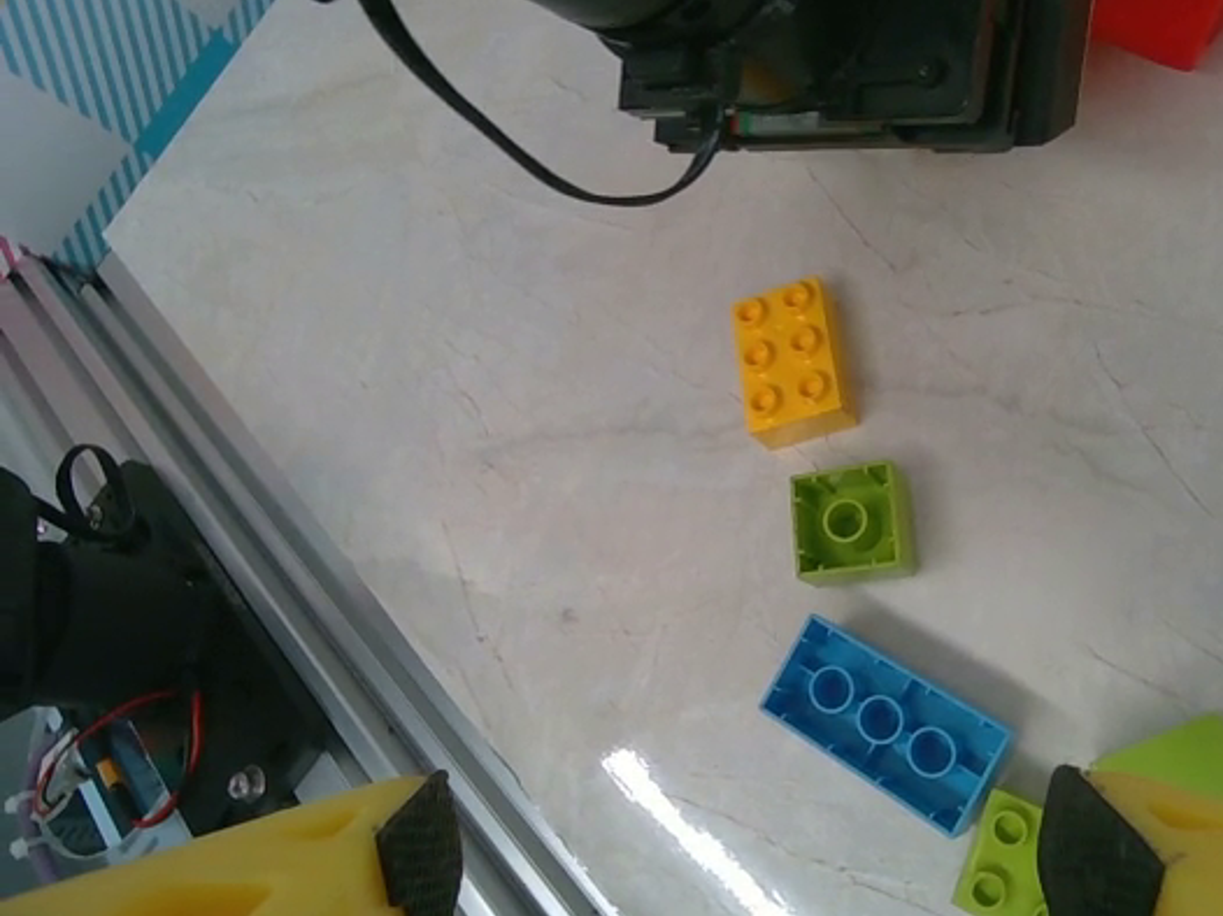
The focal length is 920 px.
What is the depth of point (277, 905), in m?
0.065
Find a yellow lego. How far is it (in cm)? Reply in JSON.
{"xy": [794, 382], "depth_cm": 29.0}
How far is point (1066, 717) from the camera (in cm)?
25.0
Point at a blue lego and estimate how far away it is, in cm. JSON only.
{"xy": [907, 735], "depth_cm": 25.1}
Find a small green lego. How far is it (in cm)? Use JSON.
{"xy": [849, 510], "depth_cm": 27.4}
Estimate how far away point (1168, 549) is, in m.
0.251
